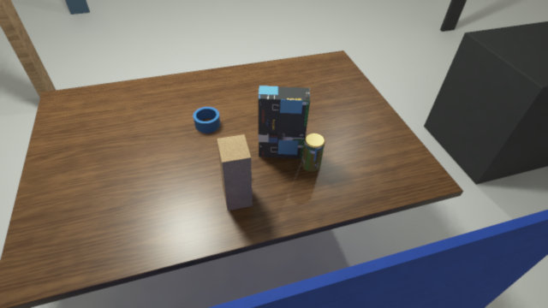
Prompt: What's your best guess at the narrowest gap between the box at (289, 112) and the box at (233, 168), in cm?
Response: 13

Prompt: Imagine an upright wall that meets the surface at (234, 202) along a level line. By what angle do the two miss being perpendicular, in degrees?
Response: 90

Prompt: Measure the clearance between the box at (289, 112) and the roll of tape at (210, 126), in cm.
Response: 18

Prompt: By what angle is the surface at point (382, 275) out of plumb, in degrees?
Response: 0

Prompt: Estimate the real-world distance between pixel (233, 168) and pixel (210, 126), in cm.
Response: 40

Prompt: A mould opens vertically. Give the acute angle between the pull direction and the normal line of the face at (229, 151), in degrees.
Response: 0

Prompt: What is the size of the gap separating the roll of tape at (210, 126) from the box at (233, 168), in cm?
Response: 27

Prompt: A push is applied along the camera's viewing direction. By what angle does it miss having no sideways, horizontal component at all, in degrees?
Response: 44

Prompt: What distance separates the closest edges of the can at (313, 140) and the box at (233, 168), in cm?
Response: 20

